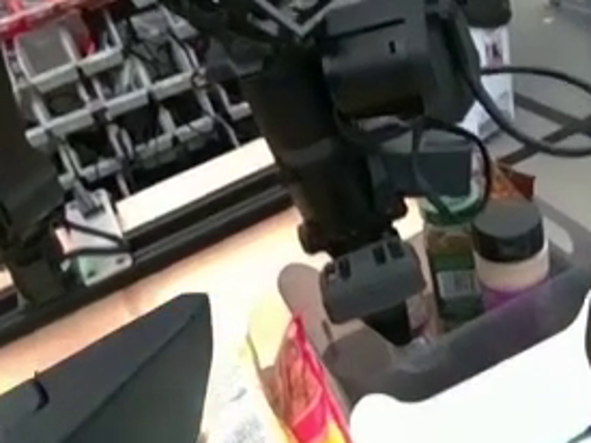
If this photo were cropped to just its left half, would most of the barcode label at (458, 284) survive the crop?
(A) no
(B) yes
(A) no
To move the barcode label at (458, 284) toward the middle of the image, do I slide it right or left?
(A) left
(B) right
(A) left
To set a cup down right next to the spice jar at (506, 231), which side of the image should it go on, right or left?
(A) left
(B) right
(B) right
